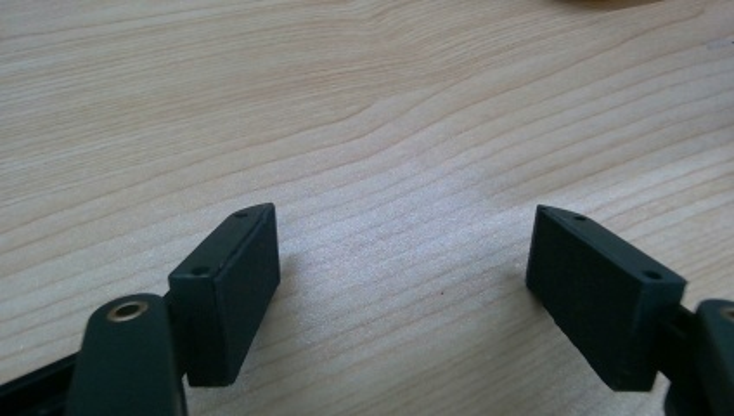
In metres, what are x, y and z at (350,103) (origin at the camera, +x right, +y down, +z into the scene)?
(-0.006, -0.039, 0.140)

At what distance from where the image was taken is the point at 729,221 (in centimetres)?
11.6

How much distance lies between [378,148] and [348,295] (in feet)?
0.171

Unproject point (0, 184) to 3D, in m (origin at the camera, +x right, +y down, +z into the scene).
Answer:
(-0.122, -0.008, 0.124)

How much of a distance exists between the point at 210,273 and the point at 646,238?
0.123 meters

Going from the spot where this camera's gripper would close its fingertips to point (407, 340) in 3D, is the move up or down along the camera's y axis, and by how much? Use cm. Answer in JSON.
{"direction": "down", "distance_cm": 2.8}

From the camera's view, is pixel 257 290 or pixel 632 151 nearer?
pixel 257 290

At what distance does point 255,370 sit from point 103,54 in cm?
14.4

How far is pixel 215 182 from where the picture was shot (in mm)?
124

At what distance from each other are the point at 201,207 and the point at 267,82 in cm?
5.6

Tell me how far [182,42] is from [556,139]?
0.499 ft

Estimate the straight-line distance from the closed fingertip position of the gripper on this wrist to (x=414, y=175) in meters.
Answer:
0.023

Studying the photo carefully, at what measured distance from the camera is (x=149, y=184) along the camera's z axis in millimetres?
124

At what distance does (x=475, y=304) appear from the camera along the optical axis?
106 mm

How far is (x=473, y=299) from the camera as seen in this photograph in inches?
4.19

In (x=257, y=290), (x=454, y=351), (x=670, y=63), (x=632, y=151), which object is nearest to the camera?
(x=257, y=290)

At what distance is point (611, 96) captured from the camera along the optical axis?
0.141 m

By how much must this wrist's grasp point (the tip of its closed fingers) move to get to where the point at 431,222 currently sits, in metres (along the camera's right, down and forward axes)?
(0.011, -0.003, 0.004)

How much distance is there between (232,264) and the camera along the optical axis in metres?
0.068

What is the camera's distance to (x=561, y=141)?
132mm

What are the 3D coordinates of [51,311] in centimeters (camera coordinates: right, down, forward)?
(-8.8, 2.9, 10.4)

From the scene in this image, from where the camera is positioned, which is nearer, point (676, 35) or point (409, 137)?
point (409, 137)

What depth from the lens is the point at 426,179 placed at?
12.5 cm

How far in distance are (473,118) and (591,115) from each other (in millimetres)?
44

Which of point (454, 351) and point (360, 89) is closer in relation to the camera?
point (454, 351)

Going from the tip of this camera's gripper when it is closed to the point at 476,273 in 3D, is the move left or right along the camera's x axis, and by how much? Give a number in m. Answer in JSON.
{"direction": "right", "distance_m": 0.022}

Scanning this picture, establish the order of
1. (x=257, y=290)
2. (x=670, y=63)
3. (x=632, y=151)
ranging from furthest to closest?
(x=670, y=63) > (x=632, y=151) > (x=257, y=290)
